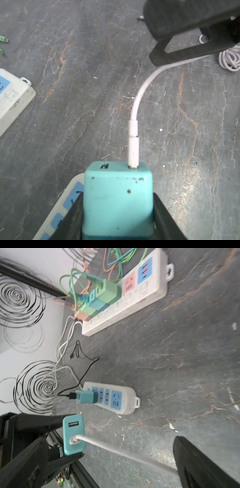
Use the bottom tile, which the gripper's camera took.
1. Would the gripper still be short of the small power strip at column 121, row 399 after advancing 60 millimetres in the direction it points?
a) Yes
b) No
a) Yes
